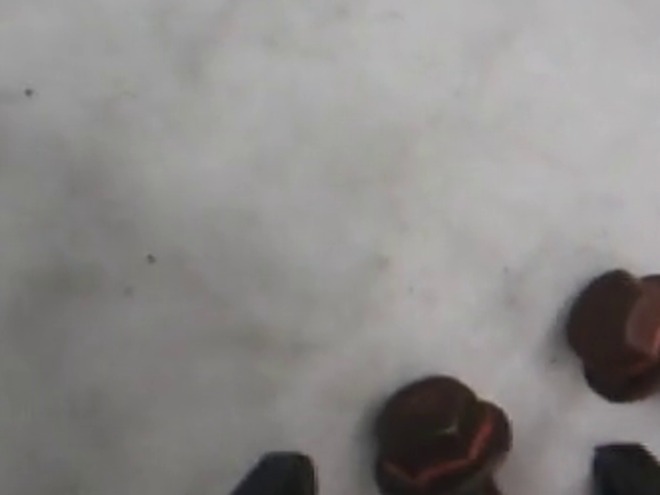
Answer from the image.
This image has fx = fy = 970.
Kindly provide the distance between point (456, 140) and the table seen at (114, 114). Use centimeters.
4.6cm.
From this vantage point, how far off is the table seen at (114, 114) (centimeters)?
13.0cm.
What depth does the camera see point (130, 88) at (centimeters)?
12.9cm.
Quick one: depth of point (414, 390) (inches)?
5.5in.
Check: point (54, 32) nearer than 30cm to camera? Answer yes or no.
Yes.
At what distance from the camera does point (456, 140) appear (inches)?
5.4in.
